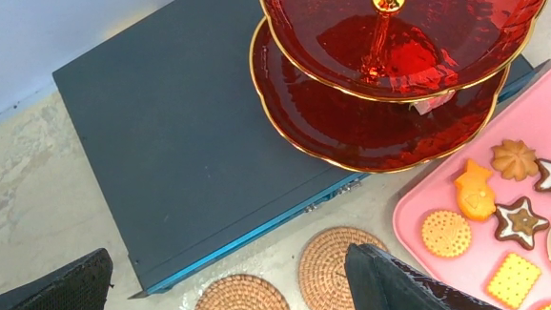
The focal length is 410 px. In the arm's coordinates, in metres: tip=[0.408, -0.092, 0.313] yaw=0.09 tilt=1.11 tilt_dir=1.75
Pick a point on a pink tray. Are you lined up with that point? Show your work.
Pink tray: pixel (546, 119)
Going straight down, the gripper lands at: (296, 285)
Error right in the image ≈ 0.263 m
Error up in the image ≈ 0.165 m
Image right, in the arm's axes = (cos(yaw), sin(yaw)) = (cos(0.09), sin(0.09)) = (0.996, 0.090)
Image up, in the arm's axes = (-sin(yaw), cos(yaw)) = (-0.090, 0.996)
Move = error right × image right + error up × image up = 0.263 × (0.996, 0.090) + 0.165 × (-0.090, 0.996) = (0.247, 0.188) m
Target = tip + move = (0.408, -0.092) + (0.247, 0.188) = (0.655, 0.096) m
Length of the move = √(0.247² + 0.188²) = 0.310 m
Lined up (within 0.02 m)? 0.310 ≥ 0.02, so no
